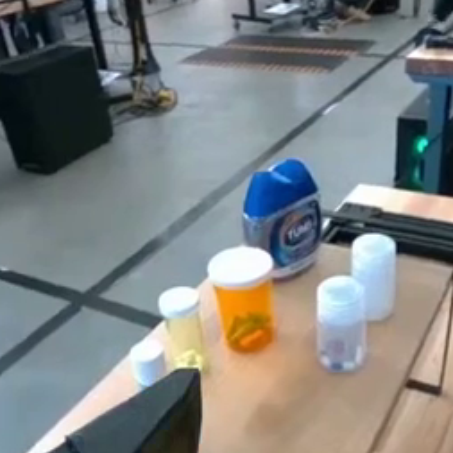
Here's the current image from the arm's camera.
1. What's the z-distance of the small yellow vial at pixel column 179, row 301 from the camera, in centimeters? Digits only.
38.5
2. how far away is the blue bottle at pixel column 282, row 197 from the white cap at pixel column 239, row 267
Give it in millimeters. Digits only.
89
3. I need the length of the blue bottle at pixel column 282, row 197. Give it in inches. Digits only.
3.7
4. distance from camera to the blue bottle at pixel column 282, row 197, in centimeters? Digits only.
46.3
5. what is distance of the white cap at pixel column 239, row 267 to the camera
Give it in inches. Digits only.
15.9
